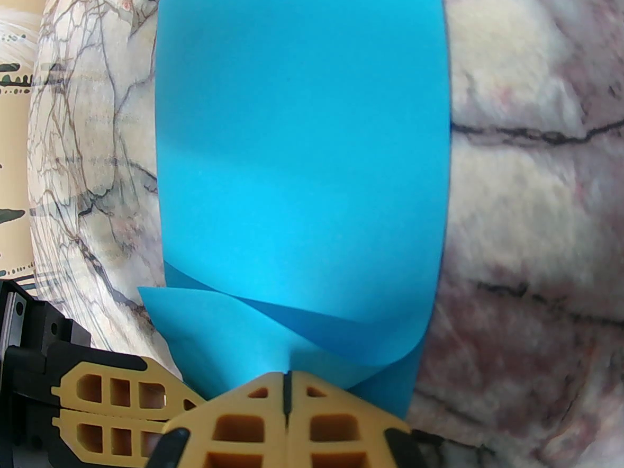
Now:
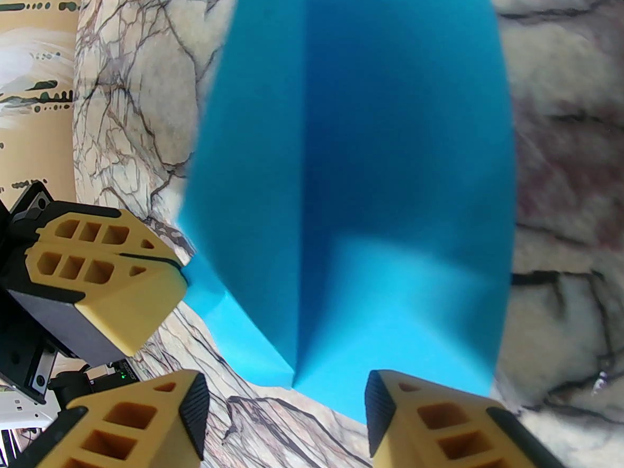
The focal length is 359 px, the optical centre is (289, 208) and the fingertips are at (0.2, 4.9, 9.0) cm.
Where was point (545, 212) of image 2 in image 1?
[439, 382]
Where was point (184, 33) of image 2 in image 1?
[111, 55]
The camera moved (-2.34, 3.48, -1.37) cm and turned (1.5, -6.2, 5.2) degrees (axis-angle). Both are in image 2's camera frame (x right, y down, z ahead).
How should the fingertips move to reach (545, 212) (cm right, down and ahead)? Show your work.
Same point in image 1: (439, 382)
Lens distortion: too large to triangulate
Estimated depth ~ 7.3 cm
Right of the camera ~ 6.6 cm
Down from the camera ~ 0.1 cm
From the fingertips = (right, down, depth) - fingertips = (6.6, 0.1, 7.3) - (0.2, 4.9, 9.0) = (6.4, -4.8, -1.7) cm
If I closed now, would that point be between the fingertips? no
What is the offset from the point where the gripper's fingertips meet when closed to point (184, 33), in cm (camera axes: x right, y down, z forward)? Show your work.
Same point in image 1: (111, 55)
Lens distortion: small
Corrected for the turn = (111, 55) rotated by (-1.5, 6.2, -5.2) degrees = (147, 87)
Parallax in y = 87 - 33 = 54 px
Pixels from centre = 87 - 208 = -121 px
Depth = (focal length * move down - pixels from centre * move ahead) / parallax = (359 * 3.48 - (-121) * (-1.37)) / 54 = (1249.32 - 165.77) / 54 = 1083.55 / 54 = 20.1 cm
Right of the camera ~ -6.7 cm
Down from the camera ~ -11.2 cm
From the fingertips = (right, down, depth) - fingertips = (-6.7, -11.2, 20.1) - (0.2, 4.9, 9.0) = (-6.9, -16.1, 11.1) cm
If I closed now, would that point be between the fingertips? no
